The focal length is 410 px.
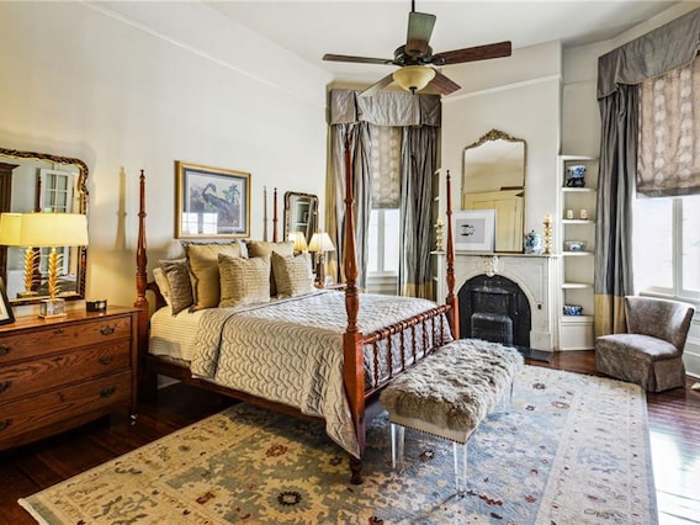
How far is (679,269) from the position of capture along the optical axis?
406 centimetres

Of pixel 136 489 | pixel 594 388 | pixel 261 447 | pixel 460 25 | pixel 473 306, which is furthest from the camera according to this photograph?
pixel 473 306

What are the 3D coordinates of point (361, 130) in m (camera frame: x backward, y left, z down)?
(-5.59, -0.16, -1.82)

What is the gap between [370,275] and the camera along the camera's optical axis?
19.3 ft

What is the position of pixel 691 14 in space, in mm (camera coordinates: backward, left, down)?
(-3528, -3016, -2188)

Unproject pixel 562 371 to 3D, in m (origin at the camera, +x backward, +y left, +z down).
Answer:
(-3.95, -2.08, 1.07)

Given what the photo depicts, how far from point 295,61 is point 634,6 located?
142 inches

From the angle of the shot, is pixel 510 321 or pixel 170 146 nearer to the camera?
pixel 170 146

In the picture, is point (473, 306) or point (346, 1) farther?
point (473, 306)

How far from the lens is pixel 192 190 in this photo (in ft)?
12.8

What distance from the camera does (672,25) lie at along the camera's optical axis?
374 centimetres

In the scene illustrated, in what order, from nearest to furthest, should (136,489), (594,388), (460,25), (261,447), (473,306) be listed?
1. (136,489)
2. (261,447)
3. (594,388)
4. (460,25)
5. (473,306)

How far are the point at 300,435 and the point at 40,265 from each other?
2.16 m

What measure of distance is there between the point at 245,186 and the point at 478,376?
3152 millimetres

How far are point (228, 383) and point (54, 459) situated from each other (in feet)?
3.52

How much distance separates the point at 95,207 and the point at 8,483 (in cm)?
191

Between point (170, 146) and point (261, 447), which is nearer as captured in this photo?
point (261, 447)

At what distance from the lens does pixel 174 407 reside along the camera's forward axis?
129 inches

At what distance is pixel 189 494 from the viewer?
2102mm

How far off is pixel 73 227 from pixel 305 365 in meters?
1.75

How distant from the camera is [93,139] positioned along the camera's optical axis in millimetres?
3194

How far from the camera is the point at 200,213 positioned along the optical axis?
13.0ft

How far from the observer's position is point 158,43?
361 cm
